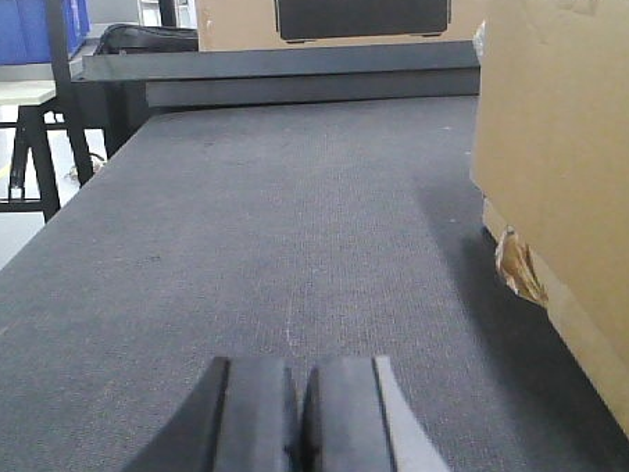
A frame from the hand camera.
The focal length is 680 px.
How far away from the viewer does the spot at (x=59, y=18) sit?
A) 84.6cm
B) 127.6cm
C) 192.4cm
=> B) 127.6cm
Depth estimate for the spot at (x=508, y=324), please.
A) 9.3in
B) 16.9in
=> B) 16.9in
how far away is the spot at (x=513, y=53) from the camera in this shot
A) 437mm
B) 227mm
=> A) 437mm
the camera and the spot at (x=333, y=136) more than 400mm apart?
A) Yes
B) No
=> A) Yes
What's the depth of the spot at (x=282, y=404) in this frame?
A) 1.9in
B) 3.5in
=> B) 3.5in
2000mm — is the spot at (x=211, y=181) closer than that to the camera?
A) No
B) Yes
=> B) Yes
